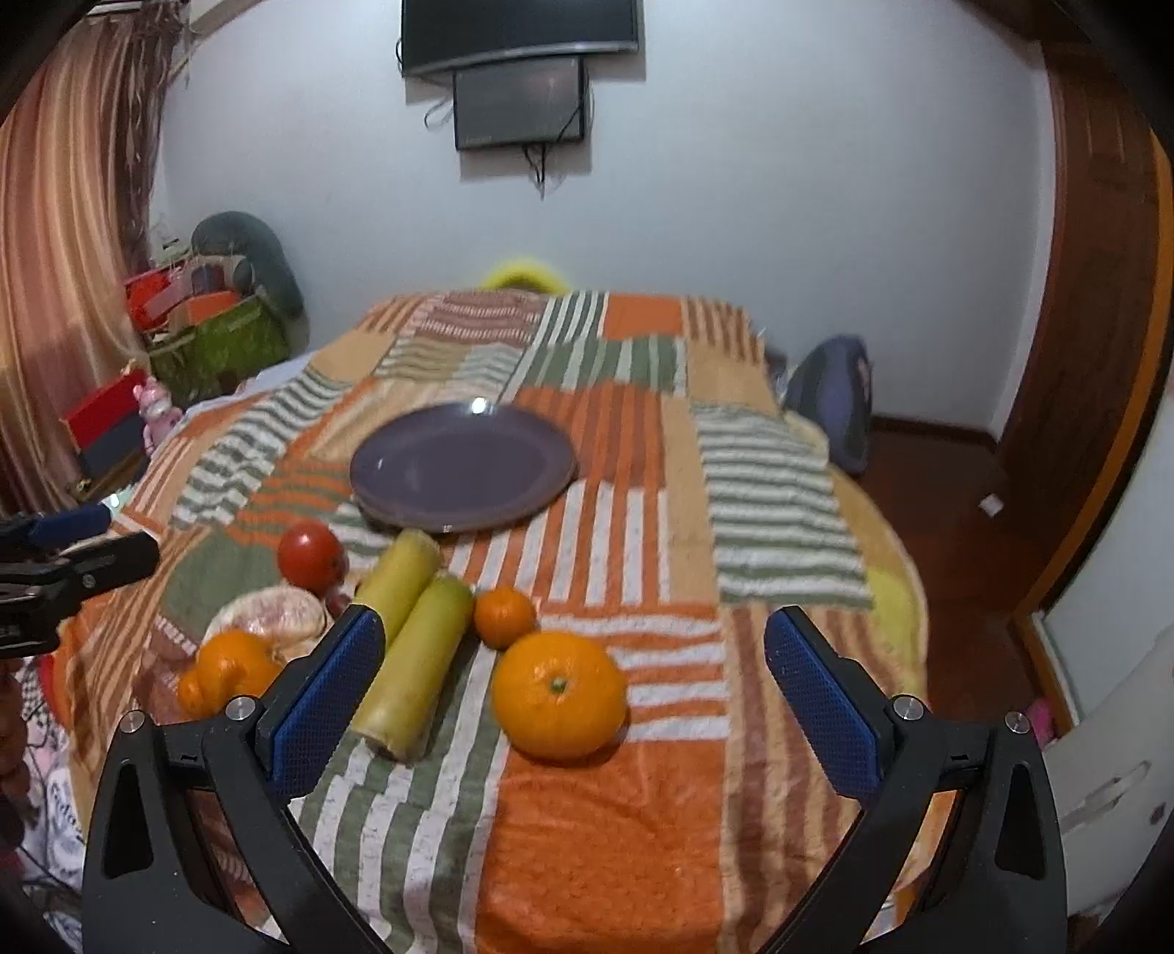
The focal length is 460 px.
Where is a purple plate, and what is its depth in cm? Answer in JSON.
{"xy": [478, 465], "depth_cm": 38.4}
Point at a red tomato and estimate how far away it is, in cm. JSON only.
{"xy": [312, 558], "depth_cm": 26.3}
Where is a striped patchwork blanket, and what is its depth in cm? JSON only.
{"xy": [706, 511], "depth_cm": 33.9}
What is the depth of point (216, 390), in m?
1.18
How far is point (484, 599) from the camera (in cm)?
25.3
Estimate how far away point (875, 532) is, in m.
0.35
